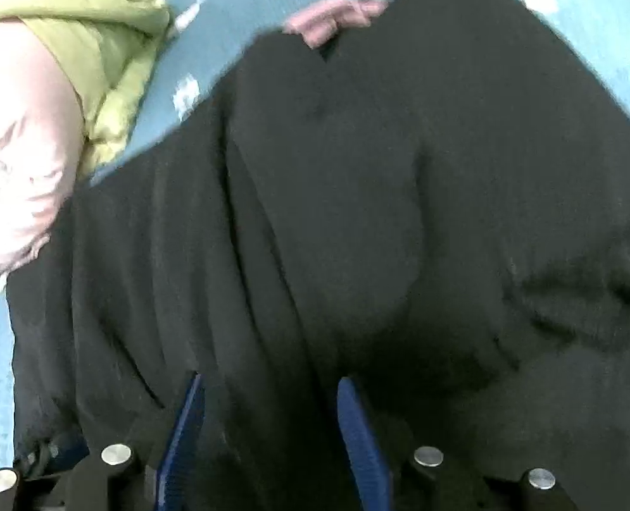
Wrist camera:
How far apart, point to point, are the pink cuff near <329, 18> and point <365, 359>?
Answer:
24.2 centimetres
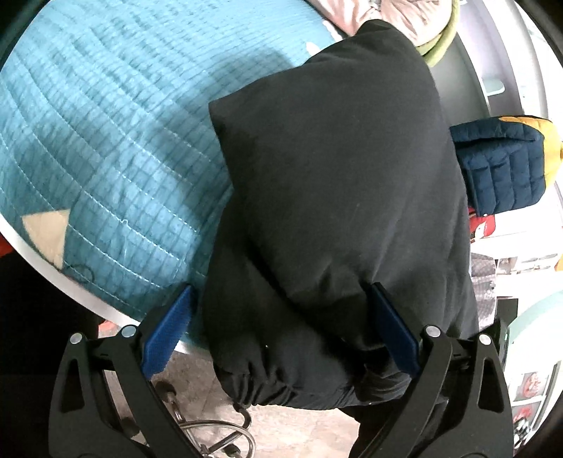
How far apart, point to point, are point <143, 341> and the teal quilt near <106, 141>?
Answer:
9.0 centimetres
